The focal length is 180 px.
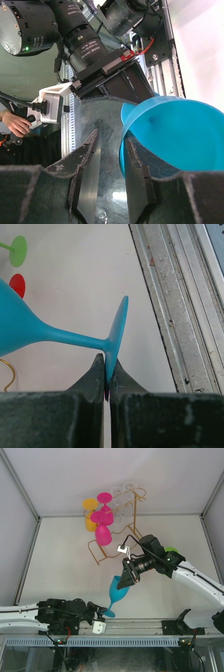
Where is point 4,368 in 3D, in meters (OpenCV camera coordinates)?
(-0.282, 0.085, 0.471)

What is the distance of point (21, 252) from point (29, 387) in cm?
32.0

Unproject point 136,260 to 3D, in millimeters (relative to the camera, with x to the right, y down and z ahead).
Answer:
(37, -113, 271)

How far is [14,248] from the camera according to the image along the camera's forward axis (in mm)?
446

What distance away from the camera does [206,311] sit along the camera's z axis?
0.220 metres

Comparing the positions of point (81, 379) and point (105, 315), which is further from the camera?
point (105, 315)

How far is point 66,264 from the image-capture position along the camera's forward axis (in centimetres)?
35.0

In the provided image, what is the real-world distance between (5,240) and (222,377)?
571 mm

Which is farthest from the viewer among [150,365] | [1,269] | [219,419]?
[1,269]

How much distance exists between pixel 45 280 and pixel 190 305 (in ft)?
0.978

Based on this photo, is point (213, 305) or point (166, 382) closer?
point (213, 305)

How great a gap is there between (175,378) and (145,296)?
12.1 centimetres

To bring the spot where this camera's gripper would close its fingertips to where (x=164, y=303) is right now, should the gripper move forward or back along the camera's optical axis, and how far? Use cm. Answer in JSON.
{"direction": "forward", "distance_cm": 9.8}

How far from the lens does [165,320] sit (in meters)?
0.247

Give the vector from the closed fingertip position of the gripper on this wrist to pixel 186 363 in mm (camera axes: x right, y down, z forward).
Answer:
(98, 17, 84)

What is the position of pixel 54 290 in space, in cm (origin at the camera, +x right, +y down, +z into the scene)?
(-11.7, -9.3, 36.8)

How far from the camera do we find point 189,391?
23.1 cm

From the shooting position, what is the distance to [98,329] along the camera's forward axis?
308 mm

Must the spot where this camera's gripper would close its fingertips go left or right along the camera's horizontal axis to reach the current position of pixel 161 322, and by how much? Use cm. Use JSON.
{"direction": "right", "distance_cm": 7.2}

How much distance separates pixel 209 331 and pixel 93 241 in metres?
0.239

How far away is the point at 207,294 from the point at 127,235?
0.151 metres

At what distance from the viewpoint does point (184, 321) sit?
0.234 metres

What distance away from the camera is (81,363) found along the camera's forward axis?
1.076ft

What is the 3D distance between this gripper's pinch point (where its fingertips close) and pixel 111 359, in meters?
0.043

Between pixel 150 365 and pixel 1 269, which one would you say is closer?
pixel 150 365

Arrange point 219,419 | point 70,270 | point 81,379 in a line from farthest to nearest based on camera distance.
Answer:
point 70,270, point 81,379, point 219,419

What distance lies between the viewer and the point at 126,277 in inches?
11.03
